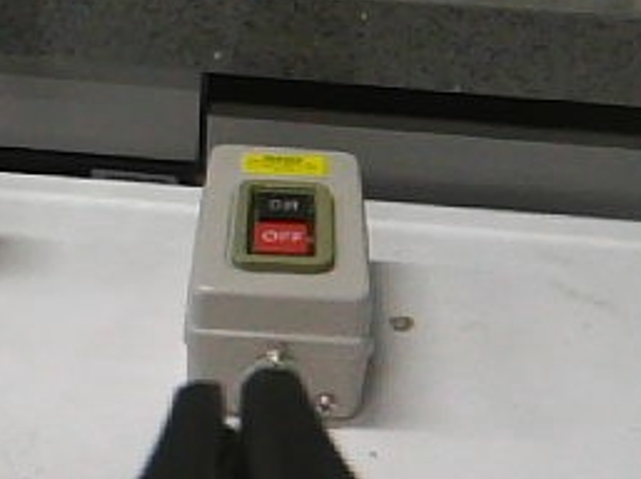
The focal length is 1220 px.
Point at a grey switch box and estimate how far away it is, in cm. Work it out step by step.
Position in the image: (280, 288)
Edges: (190, 276), (369, 285)
Size in the image = √((369 - 190)² + (285 - 276)²) = 179 px
Actual size ≈ 5.6 cm
Distance from the camera = focal length × actual size / size in the image = 1220 × 5.6 / 179 = 38.2 cm
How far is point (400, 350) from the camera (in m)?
0.434
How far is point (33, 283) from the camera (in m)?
0.462
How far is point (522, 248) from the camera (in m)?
0.501
